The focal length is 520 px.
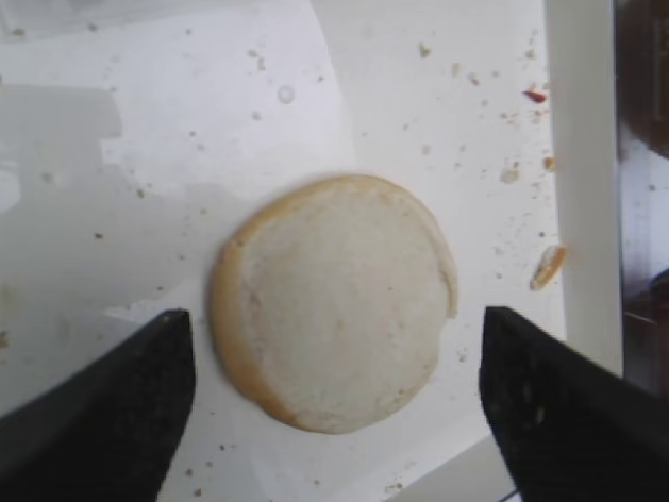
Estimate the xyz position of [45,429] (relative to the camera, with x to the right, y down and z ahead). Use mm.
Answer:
(-39, 24, 72)

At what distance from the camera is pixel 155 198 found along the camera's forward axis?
15.8cm

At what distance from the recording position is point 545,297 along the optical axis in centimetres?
24.5

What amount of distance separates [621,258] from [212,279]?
174mm

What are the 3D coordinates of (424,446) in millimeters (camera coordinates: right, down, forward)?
(39, 85, 233)

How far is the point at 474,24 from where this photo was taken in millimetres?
193

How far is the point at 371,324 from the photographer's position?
192 mm

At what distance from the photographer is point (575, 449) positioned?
0.264 feet

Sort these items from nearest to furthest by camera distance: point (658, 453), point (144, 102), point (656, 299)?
point (658, 453)
point (144, 102)
point (656, 299)

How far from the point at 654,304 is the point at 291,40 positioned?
19.9cm

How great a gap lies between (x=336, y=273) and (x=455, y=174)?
66mm

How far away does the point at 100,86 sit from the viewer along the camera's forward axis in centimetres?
14.4

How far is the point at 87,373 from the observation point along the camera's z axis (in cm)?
8.9

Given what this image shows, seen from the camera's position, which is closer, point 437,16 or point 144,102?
point 144,102

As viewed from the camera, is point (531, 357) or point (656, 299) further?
point (656, 299)

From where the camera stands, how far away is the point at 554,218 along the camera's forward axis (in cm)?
23.6

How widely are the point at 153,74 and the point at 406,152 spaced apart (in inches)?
3.61

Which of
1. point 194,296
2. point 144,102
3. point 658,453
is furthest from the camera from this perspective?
point 194,296

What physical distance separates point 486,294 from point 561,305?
0.160 ft

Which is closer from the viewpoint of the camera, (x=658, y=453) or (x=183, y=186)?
(x=658, y=453)

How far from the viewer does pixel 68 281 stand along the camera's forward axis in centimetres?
15.3

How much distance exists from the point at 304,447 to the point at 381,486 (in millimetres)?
45

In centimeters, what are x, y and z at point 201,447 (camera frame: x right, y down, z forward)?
(-4.6, 6.7, 18.5)
